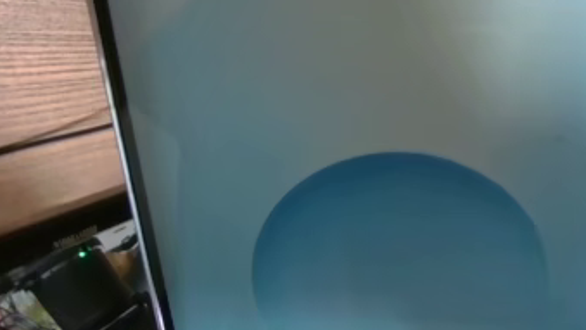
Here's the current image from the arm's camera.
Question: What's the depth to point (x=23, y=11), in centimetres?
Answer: Estimated at 24.8 centimetres.

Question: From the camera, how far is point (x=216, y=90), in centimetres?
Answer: I'd say 7.3 centimetres.

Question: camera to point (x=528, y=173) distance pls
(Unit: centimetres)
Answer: Around 6.9 centimetres.

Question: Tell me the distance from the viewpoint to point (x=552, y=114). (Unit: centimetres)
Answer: Close to 6.6 centimetres.

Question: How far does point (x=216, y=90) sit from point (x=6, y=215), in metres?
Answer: About 0.402 metres.

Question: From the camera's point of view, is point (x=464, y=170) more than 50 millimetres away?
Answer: Yes

